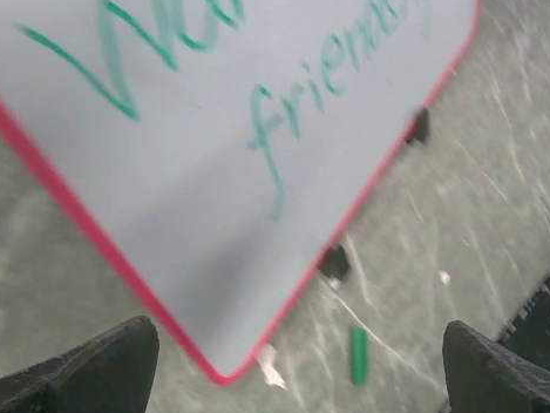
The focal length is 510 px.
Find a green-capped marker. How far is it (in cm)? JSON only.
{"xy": [359, 337], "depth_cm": 39.1}
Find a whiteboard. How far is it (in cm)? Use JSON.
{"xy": [204, 102], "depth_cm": 21.2}
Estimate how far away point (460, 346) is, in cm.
12.4
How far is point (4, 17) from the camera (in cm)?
13.6
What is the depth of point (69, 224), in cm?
33.4
